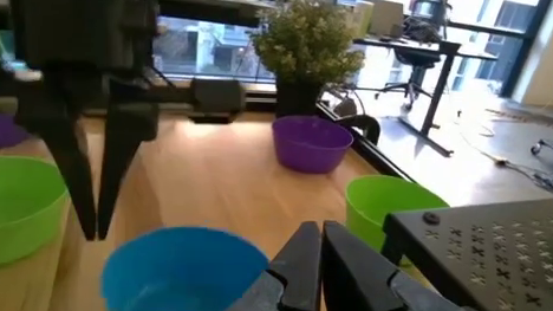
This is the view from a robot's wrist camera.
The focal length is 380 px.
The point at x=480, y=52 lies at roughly 2.9 m from the camera.
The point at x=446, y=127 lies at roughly 3.6 m from the camera.
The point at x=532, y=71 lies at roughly 4.5 m from the camera.
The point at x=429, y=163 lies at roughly 2.8 m from the camera.
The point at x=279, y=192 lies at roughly 0.5 m from the camera.
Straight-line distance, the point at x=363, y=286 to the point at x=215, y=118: 0.2 m.
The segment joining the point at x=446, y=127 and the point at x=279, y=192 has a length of 3.6 m.
